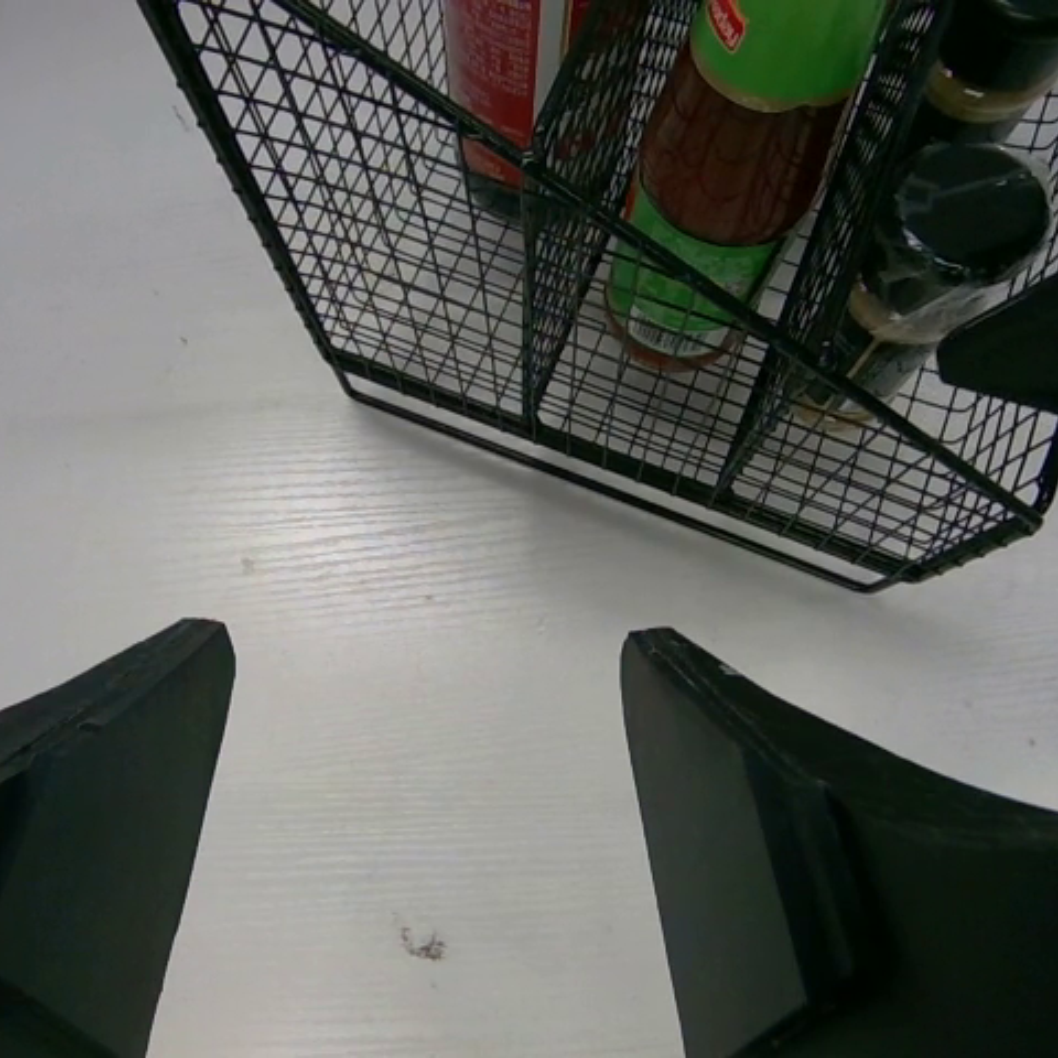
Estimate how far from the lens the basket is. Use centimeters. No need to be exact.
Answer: 37 cm
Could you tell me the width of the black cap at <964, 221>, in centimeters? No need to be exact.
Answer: 4 cm
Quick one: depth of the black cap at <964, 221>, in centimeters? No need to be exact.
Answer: 21 cm
